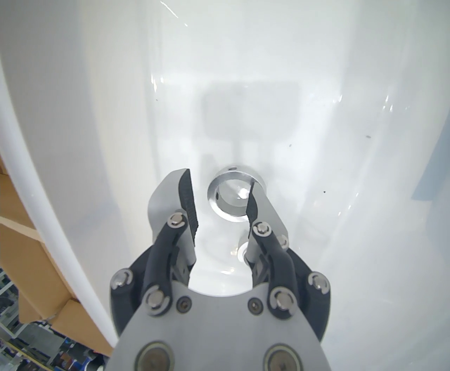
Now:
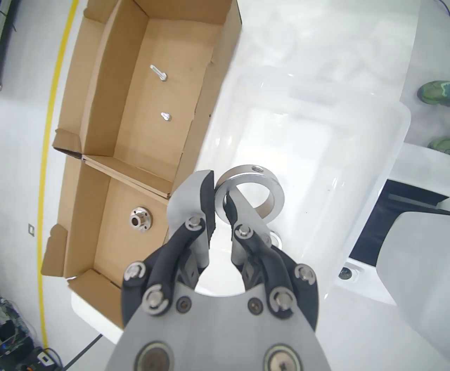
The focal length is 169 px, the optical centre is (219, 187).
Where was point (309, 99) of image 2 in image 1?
out of view
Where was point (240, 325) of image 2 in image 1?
on the gripper
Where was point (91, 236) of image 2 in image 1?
[44, 273]
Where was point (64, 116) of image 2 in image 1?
out of view
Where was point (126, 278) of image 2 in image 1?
on the gripper
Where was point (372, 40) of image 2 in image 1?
out of view
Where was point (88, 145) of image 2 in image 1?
out of view
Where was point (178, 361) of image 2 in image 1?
on the gripper
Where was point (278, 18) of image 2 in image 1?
out of view
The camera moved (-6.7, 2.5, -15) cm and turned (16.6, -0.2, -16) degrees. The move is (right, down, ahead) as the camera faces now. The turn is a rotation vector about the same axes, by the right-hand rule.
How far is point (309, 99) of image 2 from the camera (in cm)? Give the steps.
Match in image 1: out of view, so can't triangulate
Depth: about 26.4 cm
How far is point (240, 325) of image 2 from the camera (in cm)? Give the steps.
Match in image 1: it moves with the camera, so can't triangulate
Depth: about 5.2 cm
